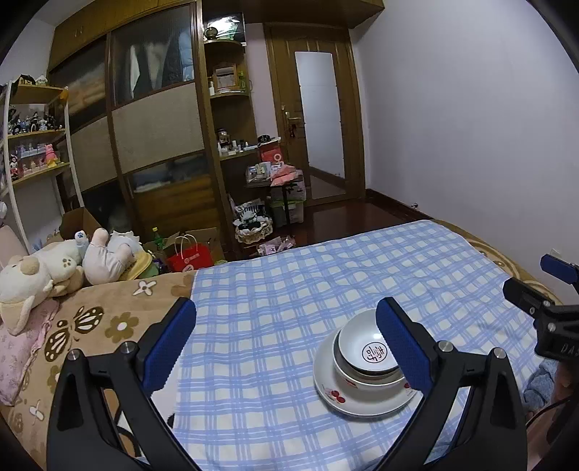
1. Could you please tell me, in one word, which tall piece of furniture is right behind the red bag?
Wardrobe
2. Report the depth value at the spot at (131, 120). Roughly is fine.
1.08 meters.
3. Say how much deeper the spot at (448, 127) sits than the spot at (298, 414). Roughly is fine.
0.85 meters.
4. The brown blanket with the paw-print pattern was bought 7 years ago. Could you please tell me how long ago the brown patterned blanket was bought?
7 years ago
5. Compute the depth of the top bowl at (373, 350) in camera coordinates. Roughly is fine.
0.30 meters.
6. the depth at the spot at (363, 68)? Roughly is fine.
1.73 meters.
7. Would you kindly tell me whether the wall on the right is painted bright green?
No, the wall on the right is a plain pale colour.
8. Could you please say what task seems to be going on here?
The gripper seems to be handling a stack of white dishes on a bed.
